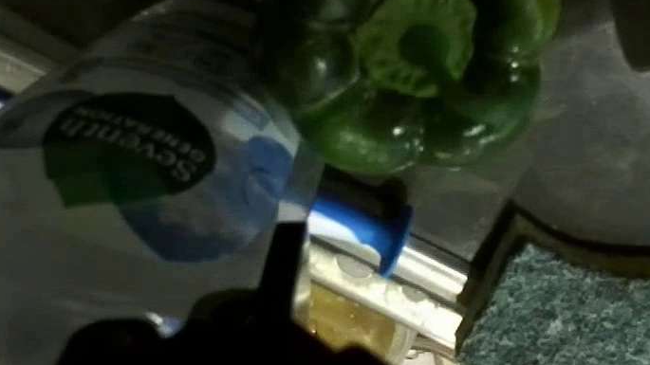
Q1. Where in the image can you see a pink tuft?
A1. I don't see the pink tuft anywhere in the frame.

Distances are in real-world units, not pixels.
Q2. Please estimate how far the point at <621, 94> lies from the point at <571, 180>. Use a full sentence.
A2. From the point at <621, 94> to the point at <571, 180> it is 0.040 metres.

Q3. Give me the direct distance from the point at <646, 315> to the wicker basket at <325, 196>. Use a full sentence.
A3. I don't see the wicker basket anywhere in the frame.

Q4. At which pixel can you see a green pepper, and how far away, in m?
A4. <417, 42>, 0.168 metres

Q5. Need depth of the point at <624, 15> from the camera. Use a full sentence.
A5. The point at <624, 15> is at a depth of 0.230 metres.

